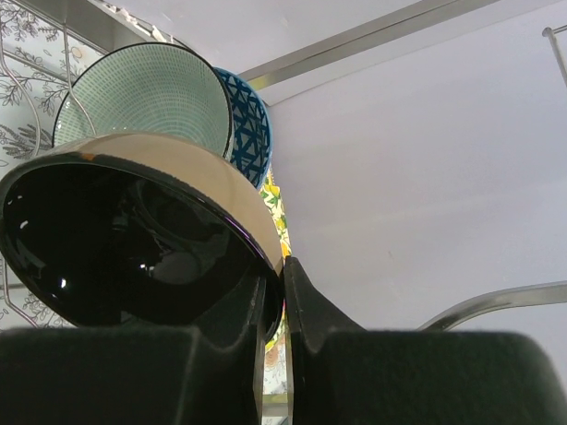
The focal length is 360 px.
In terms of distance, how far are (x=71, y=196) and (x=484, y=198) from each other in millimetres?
526

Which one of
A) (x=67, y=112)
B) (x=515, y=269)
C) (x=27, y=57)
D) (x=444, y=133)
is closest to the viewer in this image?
(x=67, y=112)

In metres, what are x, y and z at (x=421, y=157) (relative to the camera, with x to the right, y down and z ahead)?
(0.210, -0.084, 0.554)

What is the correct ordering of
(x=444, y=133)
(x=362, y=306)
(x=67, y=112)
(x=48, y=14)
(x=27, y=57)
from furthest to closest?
(x=362, y=306) > (x=444, y=133) > (x=48, y=14) > (x=27, y=57) > (x=67, y=112)

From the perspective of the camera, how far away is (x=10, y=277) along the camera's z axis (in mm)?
210

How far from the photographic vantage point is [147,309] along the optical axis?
0.17 metres

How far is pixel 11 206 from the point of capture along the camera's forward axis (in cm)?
12.9

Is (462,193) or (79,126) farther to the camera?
(462,193)

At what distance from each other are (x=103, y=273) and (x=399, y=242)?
0.47 meters

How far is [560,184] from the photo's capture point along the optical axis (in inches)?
19.06

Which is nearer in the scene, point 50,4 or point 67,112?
point 67,112

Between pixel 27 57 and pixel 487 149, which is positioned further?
pixel 487 149

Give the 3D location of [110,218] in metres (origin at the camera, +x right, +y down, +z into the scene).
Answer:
(-0.080, 0.003, 0.166)

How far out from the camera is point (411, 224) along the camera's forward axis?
555 millimetres

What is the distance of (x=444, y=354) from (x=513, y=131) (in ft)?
1.91

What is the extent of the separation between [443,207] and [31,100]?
0.51 m

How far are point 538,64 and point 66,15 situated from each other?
1.868ft

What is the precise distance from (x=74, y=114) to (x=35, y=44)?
0.09 m

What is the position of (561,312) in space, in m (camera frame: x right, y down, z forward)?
(0.369, 0.132, 0.477)

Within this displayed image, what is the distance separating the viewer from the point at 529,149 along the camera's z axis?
49.9 centimetres

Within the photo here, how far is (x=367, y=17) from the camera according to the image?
1.561 feet

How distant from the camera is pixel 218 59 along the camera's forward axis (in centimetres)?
51.5

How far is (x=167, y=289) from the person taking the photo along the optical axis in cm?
17.8
